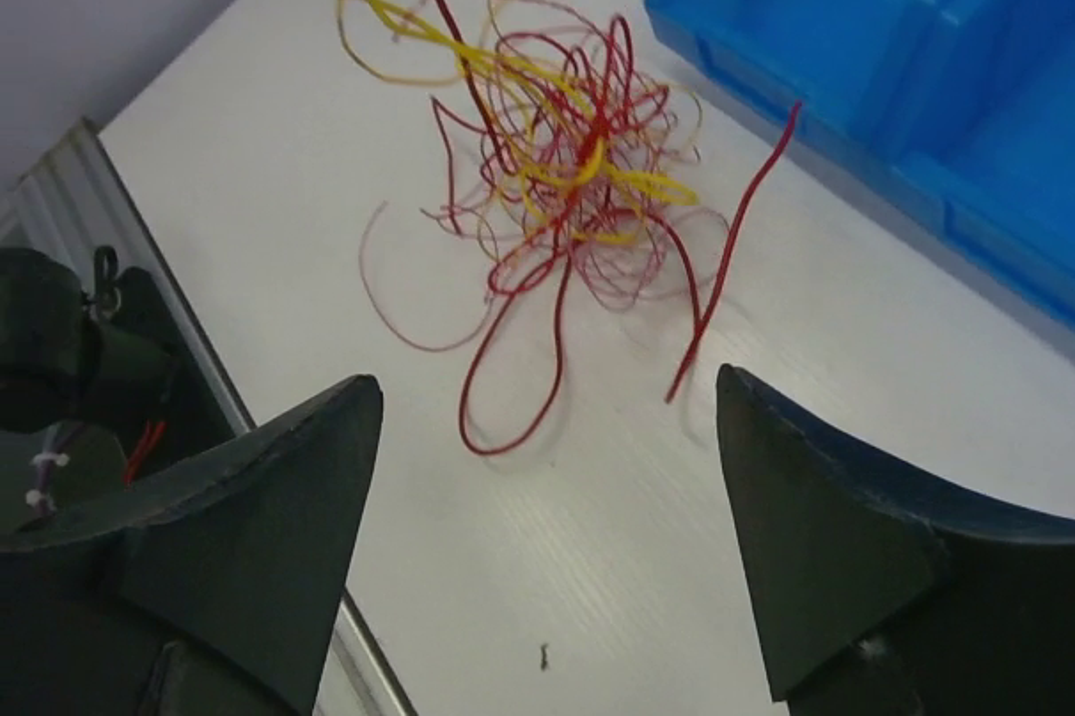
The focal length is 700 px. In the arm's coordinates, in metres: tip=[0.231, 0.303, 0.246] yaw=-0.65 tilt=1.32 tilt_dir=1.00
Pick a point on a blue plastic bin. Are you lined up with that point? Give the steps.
Blue plastic bin: pixel (944, 7)
Spot straight below the gripper: (708, 516)
Offset right in the picture ≈ 0.125 m
Offset up in the picture ≈ 0.164 m
Picture right, in the arm's axes = (cos(yaw), sin(yaw)) = (cos(-0.65), sin(-0.65)) = (0.796, -0.605)
Picture up, in the arm's axes = (-sin(yaw), cos(yaw)) = (0.605, 0.796)
Move = offset right × picture right + offset up × picture up = 0.125 × (0.796, -0.605) + 0.164 × (0.605, 0.796) = (0.199, 0.055) m
Target = tip + move = (0.231, 0.303) + (0.199, 0.055) = (0.430, 0.358) m
Length of the move = √(0.199² + 0.055²) = 0.206 m
Lined up (within 0.02 m)? 0.206 ≥ 0.02, so no
